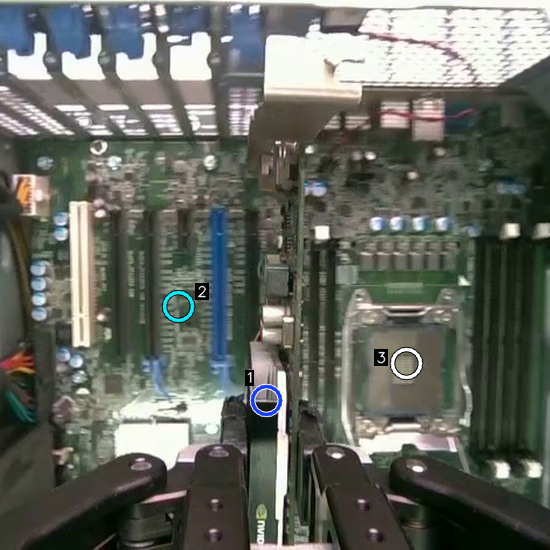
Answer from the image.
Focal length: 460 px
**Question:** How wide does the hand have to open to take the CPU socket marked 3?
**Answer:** about 7.9 centimetres

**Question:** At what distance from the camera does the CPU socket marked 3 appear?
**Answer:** about 28.9 centimetres

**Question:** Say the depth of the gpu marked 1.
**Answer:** about 13.0 centimetres

